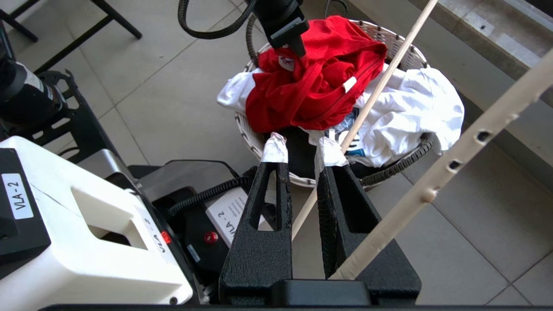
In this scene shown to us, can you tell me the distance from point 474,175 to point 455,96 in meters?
0.391

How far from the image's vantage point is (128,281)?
0.841ft

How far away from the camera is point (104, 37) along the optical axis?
1.177 metres

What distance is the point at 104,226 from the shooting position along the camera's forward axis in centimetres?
33.2

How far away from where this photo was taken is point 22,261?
183 millimetres

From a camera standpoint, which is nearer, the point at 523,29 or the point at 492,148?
the point at 523,29

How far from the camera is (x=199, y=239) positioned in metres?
0.606

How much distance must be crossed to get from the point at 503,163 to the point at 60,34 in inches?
67.67

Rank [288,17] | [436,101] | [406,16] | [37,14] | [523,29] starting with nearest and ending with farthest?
[288,17], [436,101], [523,29], [406,16], [37,14]

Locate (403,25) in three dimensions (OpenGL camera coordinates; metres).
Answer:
(0.322, 0.336, -0.724)

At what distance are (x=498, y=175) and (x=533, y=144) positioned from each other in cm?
11.5

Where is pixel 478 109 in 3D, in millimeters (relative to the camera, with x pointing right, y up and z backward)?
(499, 114, -699)

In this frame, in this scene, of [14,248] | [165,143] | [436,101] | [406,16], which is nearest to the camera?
[14,248]

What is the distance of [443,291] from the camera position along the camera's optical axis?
26.87 inches

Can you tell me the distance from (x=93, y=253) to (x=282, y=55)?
37.3 cm

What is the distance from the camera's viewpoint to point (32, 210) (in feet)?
0.652

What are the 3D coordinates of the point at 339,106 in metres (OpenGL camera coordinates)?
(0.101, 0.081, -0.466)

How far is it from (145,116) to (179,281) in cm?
82.1

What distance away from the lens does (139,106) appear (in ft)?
3.438

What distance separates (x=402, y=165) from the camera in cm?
38.7

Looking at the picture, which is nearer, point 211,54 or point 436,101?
point 436,101

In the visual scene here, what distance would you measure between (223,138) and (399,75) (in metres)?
0.600

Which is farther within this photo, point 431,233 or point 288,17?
point 431,233
